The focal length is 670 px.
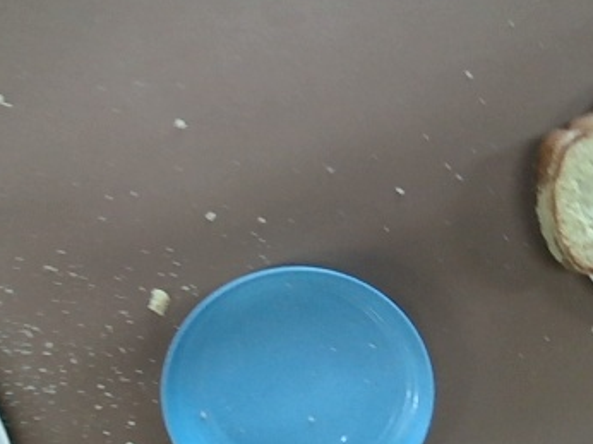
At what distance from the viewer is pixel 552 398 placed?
1.690ft

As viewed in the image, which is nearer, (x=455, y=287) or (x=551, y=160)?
(x=551, y=160)

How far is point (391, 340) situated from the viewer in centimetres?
48.8

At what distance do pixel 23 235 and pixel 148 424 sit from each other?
0.173 meters

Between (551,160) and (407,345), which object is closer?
(551,160)

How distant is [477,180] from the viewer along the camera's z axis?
482 mm

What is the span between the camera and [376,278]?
49.2 centimetres

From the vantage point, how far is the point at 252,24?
1.494 feet

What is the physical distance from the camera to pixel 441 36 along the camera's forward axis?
0.463m

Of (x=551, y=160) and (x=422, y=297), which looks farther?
(x=422, y=297)

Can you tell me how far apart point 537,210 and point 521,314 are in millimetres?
78

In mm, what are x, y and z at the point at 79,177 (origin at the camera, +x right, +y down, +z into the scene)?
(-156, -32, 468)

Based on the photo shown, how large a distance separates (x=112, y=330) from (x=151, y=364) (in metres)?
0.040

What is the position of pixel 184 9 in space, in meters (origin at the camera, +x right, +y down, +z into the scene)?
(-0.077, -0.145, 0.451)

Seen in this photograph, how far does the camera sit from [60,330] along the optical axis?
0.488 meters

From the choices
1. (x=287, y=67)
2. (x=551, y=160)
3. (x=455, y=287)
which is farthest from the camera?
(x=455, y=287)

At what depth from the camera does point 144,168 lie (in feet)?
1.541

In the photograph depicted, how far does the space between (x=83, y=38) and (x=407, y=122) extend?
9.15 inches

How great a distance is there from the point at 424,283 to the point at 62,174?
0.275 m

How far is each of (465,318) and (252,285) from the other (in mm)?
161

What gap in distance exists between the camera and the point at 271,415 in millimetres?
503

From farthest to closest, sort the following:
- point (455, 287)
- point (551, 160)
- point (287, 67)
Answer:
point (455, 287)
point (287, 67)
point (551, 160)

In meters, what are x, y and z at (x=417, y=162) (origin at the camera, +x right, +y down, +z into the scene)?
(0.085, -0.042, 0.478)
